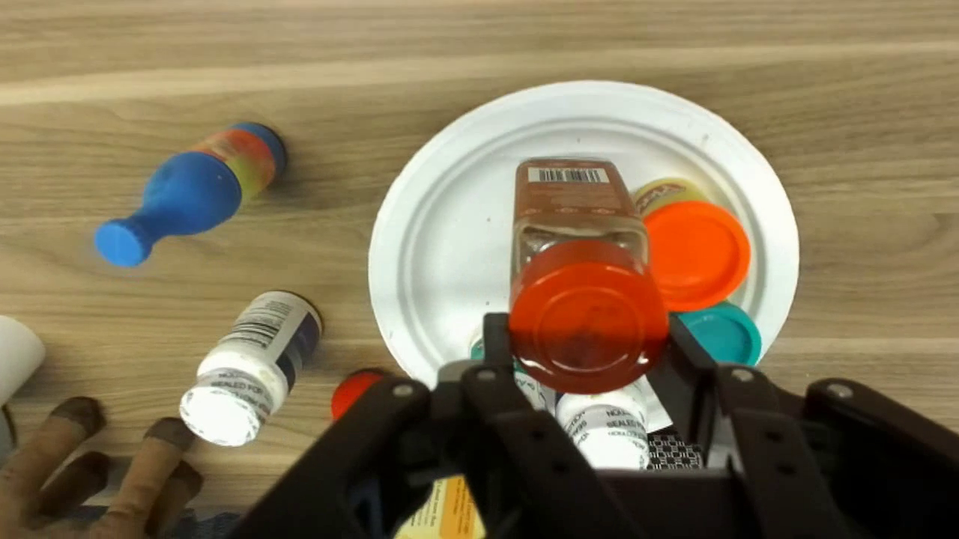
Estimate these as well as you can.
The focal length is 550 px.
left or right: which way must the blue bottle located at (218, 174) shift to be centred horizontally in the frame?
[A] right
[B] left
[A]
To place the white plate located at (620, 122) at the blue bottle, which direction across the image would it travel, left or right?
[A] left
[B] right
[A]
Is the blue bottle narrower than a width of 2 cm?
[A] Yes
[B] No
[B]
